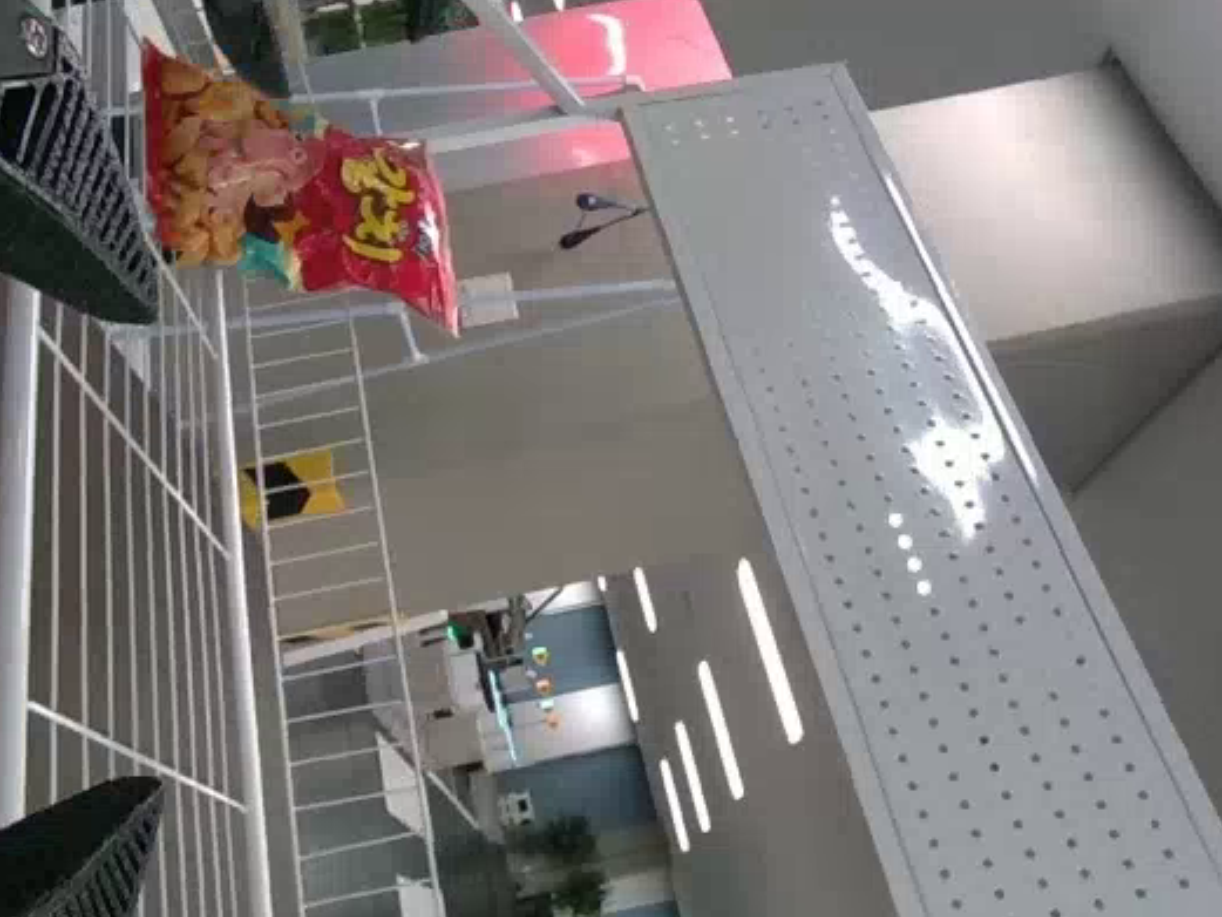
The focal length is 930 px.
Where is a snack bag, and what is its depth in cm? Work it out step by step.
Location: (261, 188)
Edge pixels: (147, 150), (445, 224)
Apparent span = √((445 - 147)² + (224 - 150)²) = 307 px
Physical span ≈ 20.4 cm
Depth = focal length · physical span / apparent span = 930 · 20.4 / 307 = 61.8 cm
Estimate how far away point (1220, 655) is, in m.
2.093
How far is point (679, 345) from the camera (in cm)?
186.7
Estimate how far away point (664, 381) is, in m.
1.835
